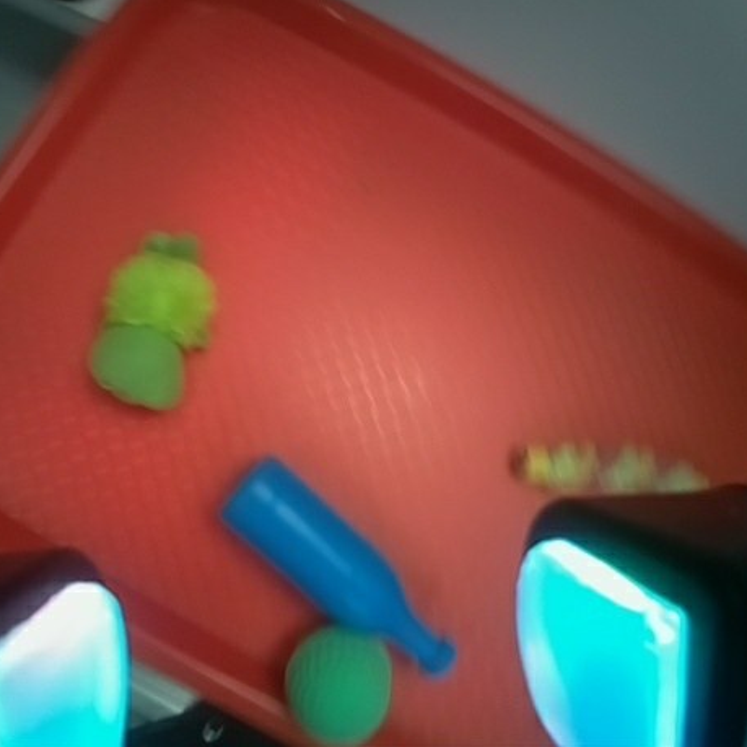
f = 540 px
The width across the blue bottle seen at 275,513 works out to 3.0 centimetres.
A ruler laid along the blue bottle seen at 275,513 would read about 10.6 centimetres.
From where the picture was taken, the red tray seen at 456,288 is about 24.4 centimetres away.
